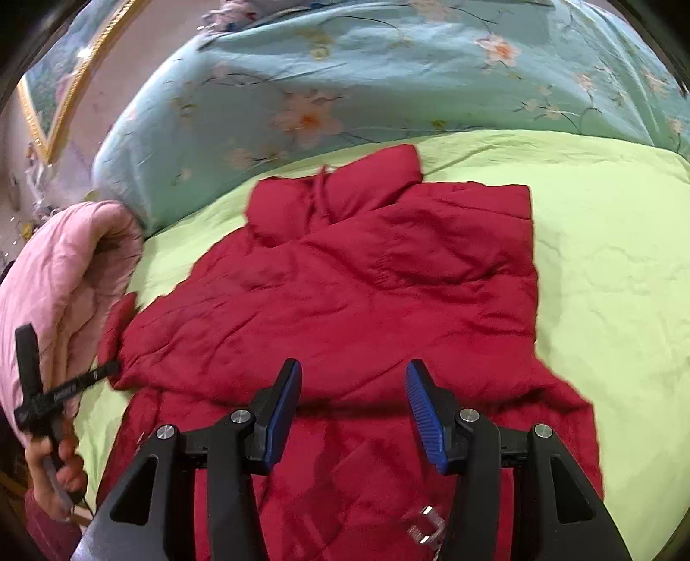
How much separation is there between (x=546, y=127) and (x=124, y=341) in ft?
2.499

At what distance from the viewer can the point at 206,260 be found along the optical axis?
1.202ft

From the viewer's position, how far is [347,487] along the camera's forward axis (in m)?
0.118

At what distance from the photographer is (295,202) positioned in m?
0.333

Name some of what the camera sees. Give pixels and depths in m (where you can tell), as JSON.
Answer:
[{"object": "teal floral duvet", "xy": [345, 78], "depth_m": 0.280}, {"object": "pink quilt", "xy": [65, 268]}, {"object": "lime green sheet", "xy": [604, 242]}]

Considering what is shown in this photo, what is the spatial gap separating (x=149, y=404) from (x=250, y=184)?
0.397m

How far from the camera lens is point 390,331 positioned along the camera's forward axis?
0.168m

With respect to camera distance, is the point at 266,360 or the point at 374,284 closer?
the point at 266,360

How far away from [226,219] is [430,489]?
51.9 centimetres

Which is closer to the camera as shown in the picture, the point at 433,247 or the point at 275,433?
the point at 275,433

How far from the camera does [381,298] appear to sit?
0.660ft

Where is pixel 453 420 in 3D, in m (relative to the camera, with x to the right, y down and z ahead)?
(0.033, 0.039, 0.072)

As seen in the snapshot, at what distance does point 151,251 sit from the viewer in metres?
0.557

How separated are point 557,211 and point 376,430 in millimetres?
302

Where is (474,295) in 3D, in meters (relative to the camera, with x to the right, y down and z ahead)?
(0.086, 0.000, 0.167)

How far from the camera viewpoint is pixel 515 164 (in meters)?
0.284

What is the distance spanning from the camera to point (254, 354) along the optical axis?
0.590 feet
